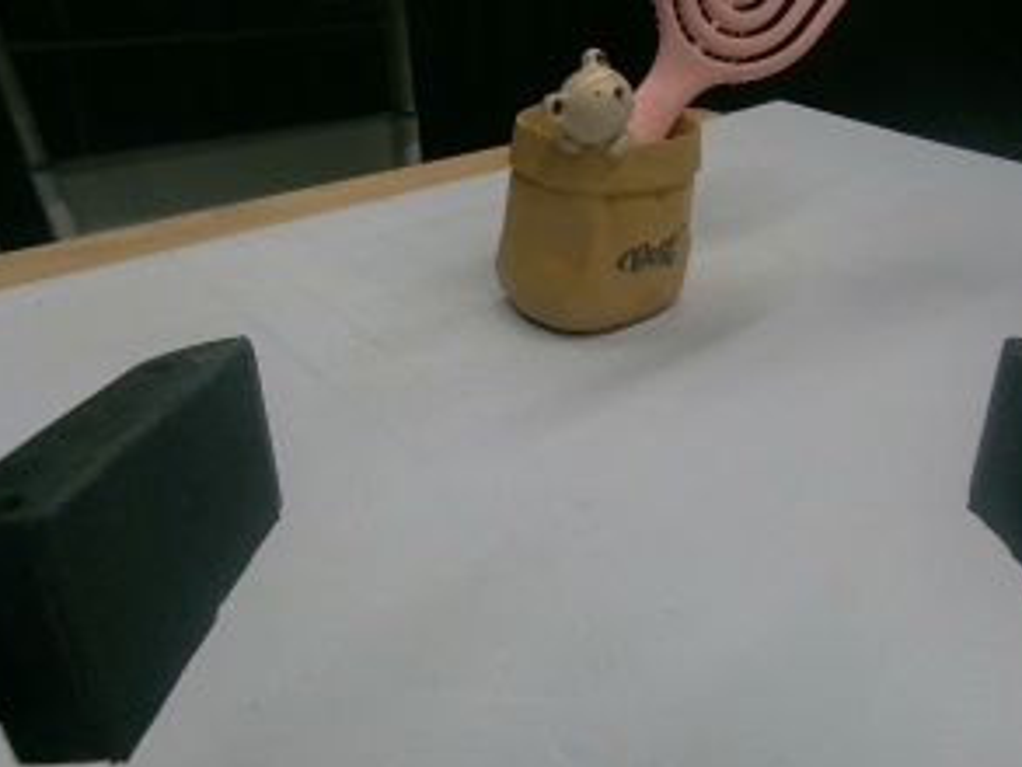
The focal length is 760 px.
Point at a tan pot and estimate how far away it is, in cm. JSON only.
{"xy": [594, 242], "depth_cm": 29.4}
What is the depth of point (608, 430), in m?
0.27
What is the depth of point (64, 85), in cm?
139.7
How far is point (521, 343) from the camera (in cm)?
31.2
